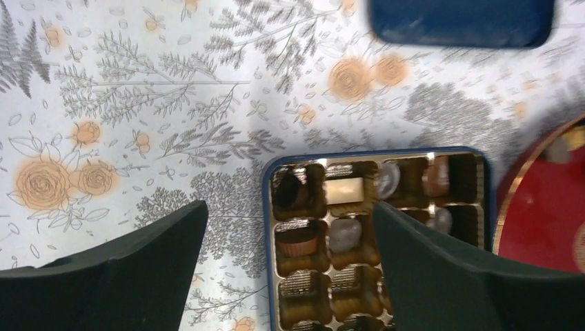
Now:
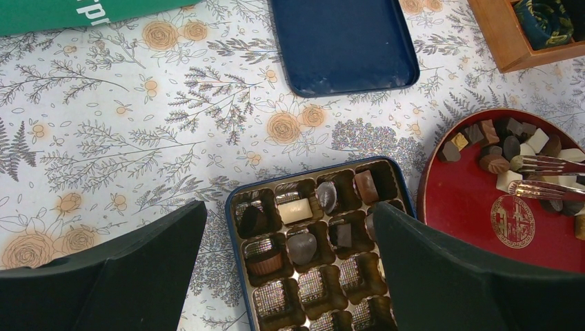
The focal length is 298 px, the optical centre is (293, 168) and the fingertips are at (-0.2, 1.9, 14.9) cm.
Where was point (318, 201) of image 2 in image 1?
[374, 184]
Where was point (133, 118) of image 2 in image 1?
[165, 39]
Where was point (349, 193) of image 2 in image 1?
[413, 177]
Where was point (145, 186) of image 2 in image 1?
[172, 128]
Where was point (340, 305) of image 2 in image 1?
[373, 309]
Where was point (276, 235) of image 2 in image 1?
[317, 222]
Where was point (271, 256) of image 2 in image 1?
[306, 240]
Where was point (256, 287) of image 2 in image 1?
[284, 275]
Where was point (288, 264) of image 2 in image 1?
[324, 251]
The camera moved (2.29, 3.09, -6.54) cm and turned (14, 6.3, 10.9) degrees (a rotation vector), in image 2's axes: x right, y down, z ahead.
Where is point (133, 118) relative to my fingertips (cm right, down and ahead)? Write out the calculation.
Same point in image 1: (165, 39)
Lens distortion: small
Without the rotation = (165, 39) rotated by (-14, -6.3, -10.9) degrees = (118, 142)
Disparity in y = 142 - 118 = 24 px
Pixels from centre = 142 - 168 = -26 px
Depth = (focal length * move down - pixels from centre * move ahead) / disparity = (298 * 3.09 - (-26) * (-6.54)) / 24 = (920.82 - 170.04) / 24 = 750.78 / 24 = 31.3 cm
Right of the camera ≈ -17.0 cm
Down from the camera ≈ -5.3 cm
From the fingertips = (right, down, depth) - fingertips = (-17.0, -5.3, 31.3) - (-0.2, 1.9, 14.9) = (-16.8, -7.2, 16.4) cm
Between the fingers? no
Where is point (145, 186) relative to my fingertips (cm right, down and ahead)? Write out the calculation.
Same point in image 1: (172, 128)
Lens distortion: small
Without the rotation = (172, 128) rotated by (-14, -6.3, -10.9) degrees = (132, 229)
Disparity in y = 229 - 186 = 43 px
Pixels from centre = 229 - 168 = 61 px
Depth = (focal length * move down - pixels from centre * move ahead) / disparity = (298 * 3.09 - 61 * (-6.54)) / 43 = (920.82 - (-398.94)) / 43 = 1319.76 / 43 = 30.7 cm
Right of the camera ≈ -15.5 cm
Down from the camera ≈ 1.9 cm
From the fingertips = (right, down, depth) - fingertips = (-15.5, 1.9, 30.7) - (-0.2, 1.9, 14.9) = (-15.3, 0.0, 15.8) cm
Between the fingers? no
